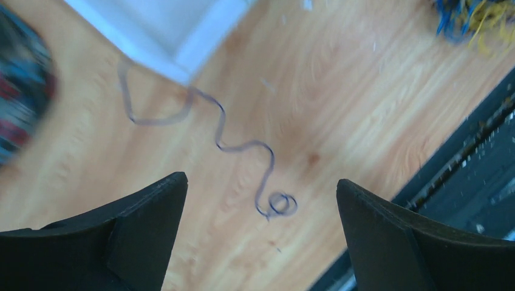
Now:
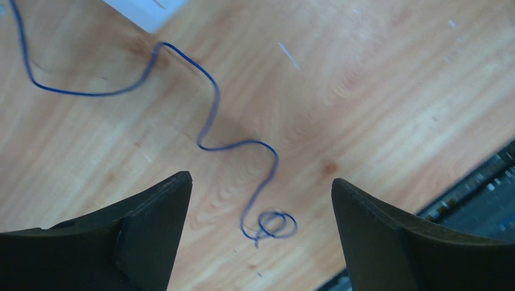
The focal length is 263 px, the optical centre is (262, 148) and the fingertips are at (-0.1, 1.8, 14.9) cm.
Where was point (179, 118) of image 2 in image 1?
[207, 133]
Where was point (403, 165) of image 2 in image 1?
[373, 150]
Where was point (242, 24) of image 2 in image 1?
[236, 72]
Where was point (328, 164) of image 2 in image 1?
[312, 155]
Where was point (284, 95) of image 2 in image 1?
[269, 111]
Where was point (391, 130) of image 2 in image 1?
[354, 124]
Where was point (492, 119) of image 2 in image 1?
[438, 106]
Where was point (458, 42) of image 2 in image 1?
[384, 57]
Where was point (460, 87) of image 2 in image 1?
[399, 86]
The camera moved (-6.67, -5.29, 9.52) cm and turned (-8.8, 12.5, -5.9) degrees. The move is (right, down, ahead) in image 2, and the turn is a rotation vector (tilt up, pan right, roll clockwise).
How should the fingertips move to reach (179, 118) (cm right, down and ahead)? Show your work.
Match in image 1: (207, 133)
Lens distortion: small
Without the rotation = (207, 133) rotated by (8.8, -12.5, 5.9) degrees = (145, 80)
Shift in y = 80 − 118 = -38 px
Pixels from centre = 80 − 148 = -68 px
Depth = (focal length × move down − pixels from centre × move ahead) ÷ shift = (263 × (-5.29) − (-68) × 9.52) ÷ (-38) = (-1391.27 − (-647.36)) ÷ (-38) = -743.91 ÷ (-38) = 19.6 cm
Right of the camera = (x − centre x) × depth ÷ focal length = (179 − 262) × 19.6 ÷ 263 = -6.2 cm
Down from the camera = (y − centre y) × depth ÷ focal length = (118 − 148) × 19.6 ÷ 263 = -2.2 cm
Offset = (right, down, depth) − fingertips = (-6.2, -2.2, 19.6) − (-0.1, 1.8, 14.9) = (-6.1, -4.0, 4.7) cm
Between the fingers? no
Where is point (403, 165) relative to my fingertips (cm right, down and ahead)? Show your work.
Match in image 1: (373, 150)
Lens distortion: small
Without the rotation = (373, 150) rotated by (8.8, -12.5, 5.9) degrees = (312, 118)
Shift in x = 312 − 403 = -91 px
Pixels from centre = 312 − 262 = 50 px
Depth = (focal length × move right − pixels from centre × move ahead) ÷ shift = (263 × (-6.67) − 50 × 9.52) ÷ (-91) = (-1754.21 − 476) ÷ (-91) = -2230.21 ÷ (-91) = 24.5 cm
Right of the camera ≈ 13.3 cm
Down from the camera ≈ 1.6 cm
Offset = (right, down, depth) − fingertips = (13.3, 1.6, 24.5) − (-0.1, 1.8, 14.9) = (13.4, -0.2, 9.6) cm
Between the fingers? no
